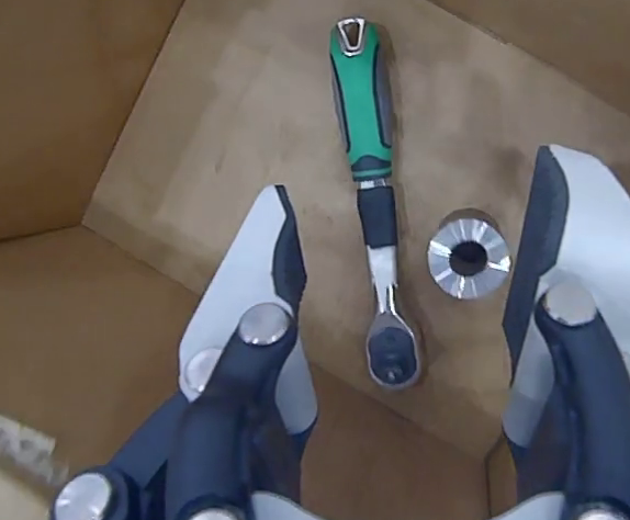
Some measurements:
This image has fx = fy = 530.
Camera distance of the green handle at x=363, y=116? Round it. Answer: 11 in
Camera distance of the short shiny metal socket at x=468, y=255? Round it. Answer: 11 in
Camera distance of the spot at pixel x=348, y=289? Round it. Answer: 13 in
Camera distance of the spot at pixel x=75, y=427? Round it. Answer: 9 in
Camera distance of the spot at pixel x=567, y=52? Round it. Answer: 9 in
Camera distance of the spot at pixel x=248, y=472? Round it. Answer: 3 in
